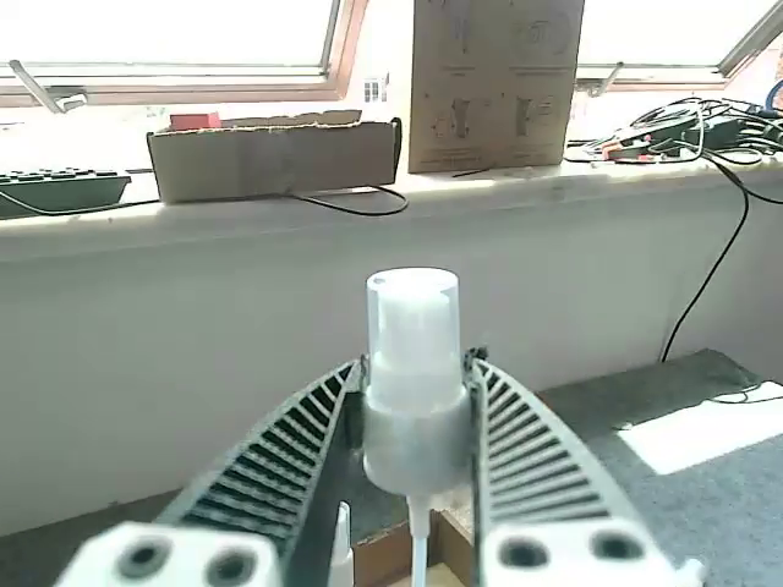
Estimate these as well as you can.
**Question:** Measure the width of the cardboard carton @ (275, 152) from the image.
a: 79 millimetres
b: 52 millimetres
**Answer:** b

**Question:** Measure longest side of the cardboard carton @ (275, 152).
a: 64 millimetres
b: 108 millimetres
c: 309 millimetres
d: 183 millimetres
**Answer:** d

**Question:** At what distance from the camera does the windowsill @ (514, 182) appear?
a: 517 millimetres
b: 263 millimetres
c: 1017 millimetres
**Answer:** a

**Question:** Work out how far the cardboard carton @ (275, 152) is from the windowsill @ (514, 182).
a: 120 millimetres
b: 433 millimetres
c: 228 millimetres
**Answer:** c

